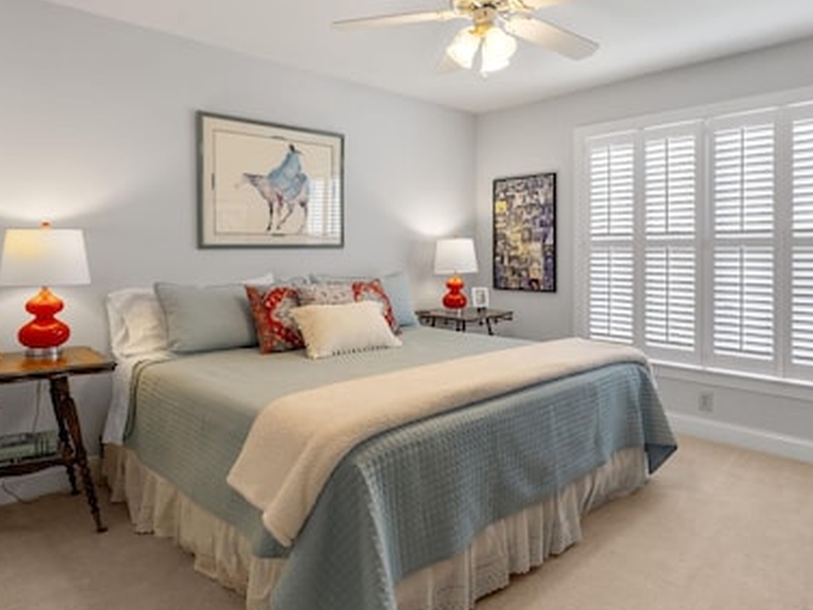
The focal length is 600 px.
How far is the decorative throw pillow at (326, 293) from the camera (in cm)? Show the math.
Endpoints: (297, 294), (354, 292)
True size ≈ 32.2 cm
Apparent size = sqrt((354 - 297)^2 + (294 - 292)^2) = 57 px
Distance from the camera = focal length * true size / apparent size = 600 * 32.2 / 57 = 338.9 cm
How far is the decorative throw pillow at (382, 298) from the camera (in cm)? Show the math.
Endpoints: (351, 286), (399, 328)
True size ≈ 38.5 cm
Apparent size = sqrt((399 - 351)^2 + (328 - 286)^2) = 64 px
Distance from the camera = focal length * true size / apparent size = 600 * 38.5 / 64 = 360.9 cm
